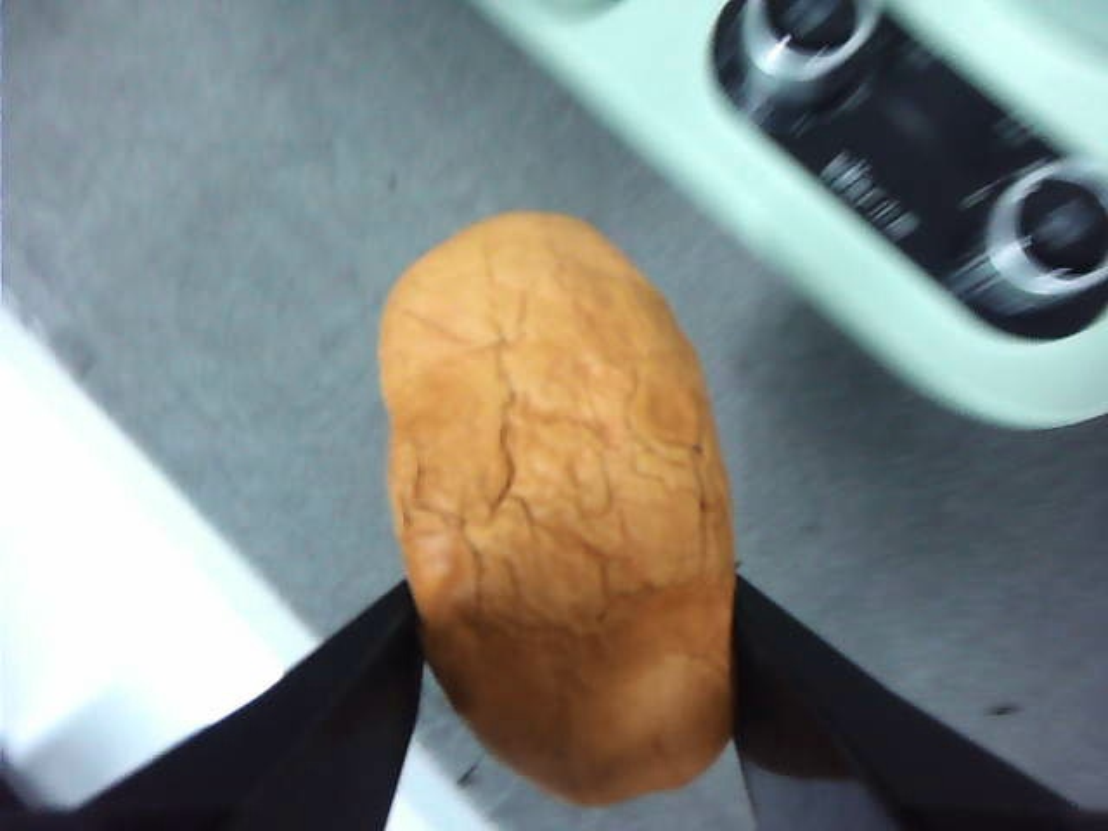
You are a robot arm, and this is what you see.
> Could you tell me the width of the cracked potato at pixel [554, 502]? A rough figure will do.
2 in
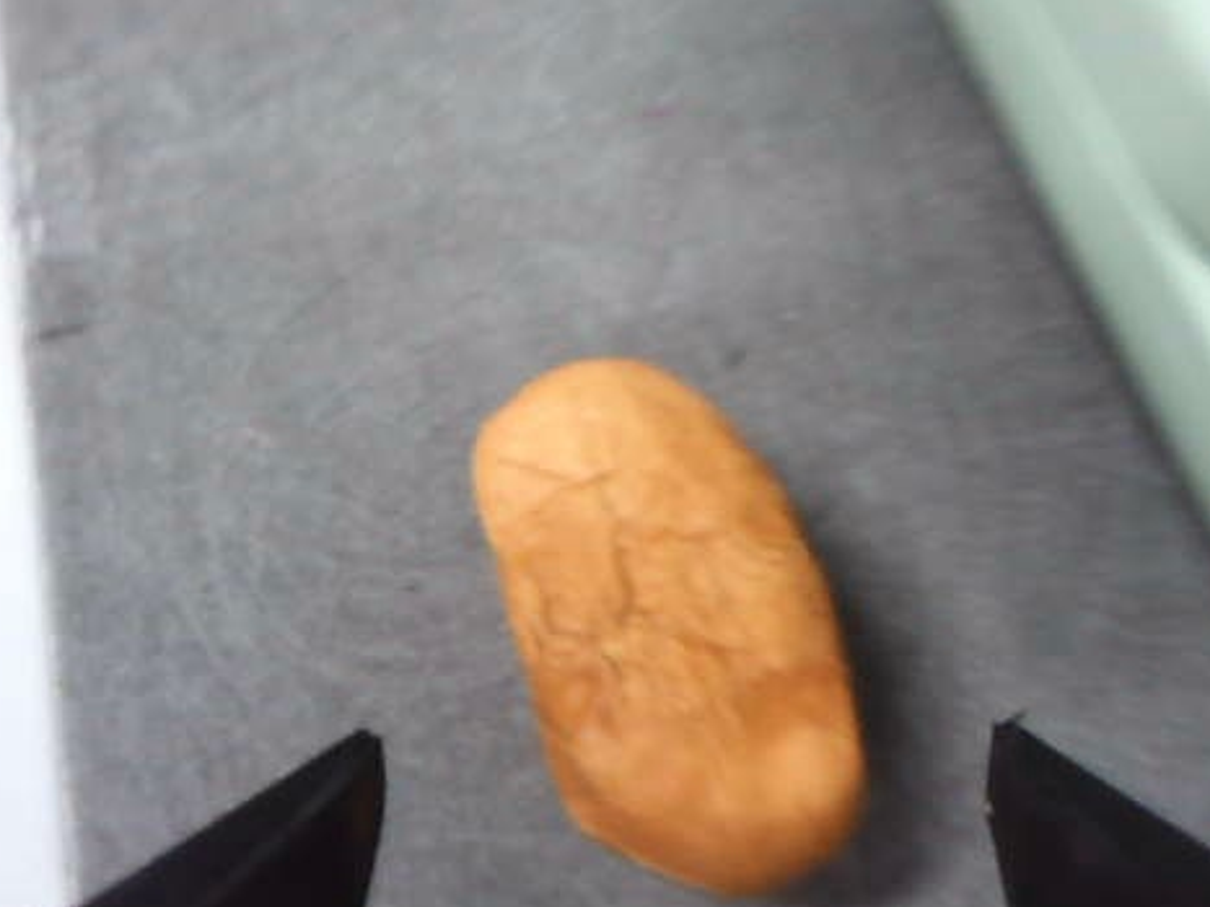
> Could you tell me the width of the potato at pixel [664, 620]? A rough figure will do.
2 in
